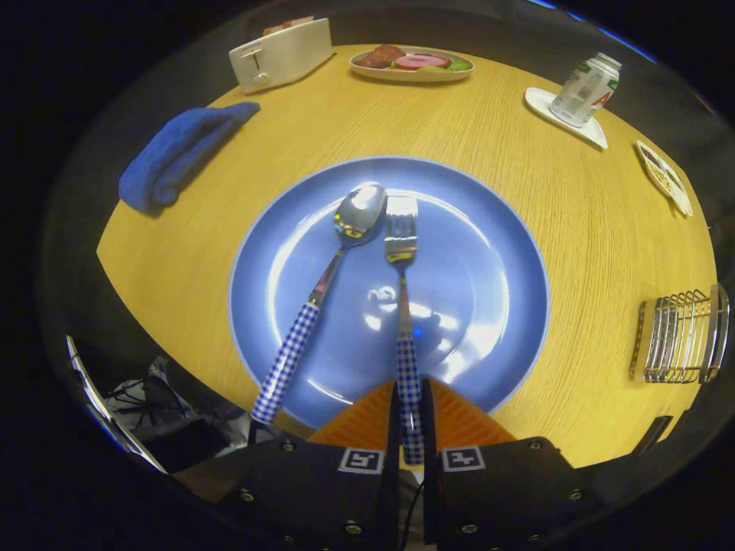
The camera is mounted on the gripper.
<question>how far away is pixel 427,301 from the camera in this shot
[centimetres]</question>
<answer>~16.0 cm</answer>
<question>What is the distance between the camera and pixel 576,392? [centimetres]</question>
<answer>~13.2 cm</answer>
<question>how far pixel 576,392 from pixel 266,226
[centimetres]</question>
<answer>~28.7 cm</answer>
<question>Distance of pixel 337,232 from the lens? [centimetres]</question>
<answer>~16.5 cm</answer>
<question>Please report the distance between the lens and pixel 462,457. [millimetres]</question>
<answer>~55 mm</answer>
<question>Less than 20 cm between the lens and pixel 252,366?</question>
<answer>yes</answer>
